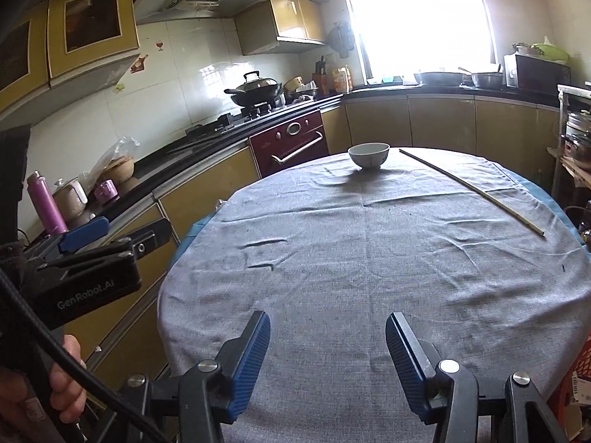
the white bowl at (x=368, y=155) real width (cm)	10.2
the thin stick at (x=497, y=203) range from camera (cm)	43.1
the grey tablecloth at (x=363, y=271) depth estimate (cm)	36.7
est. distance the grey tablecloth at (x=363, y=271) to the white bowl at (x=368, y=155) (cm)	38.8
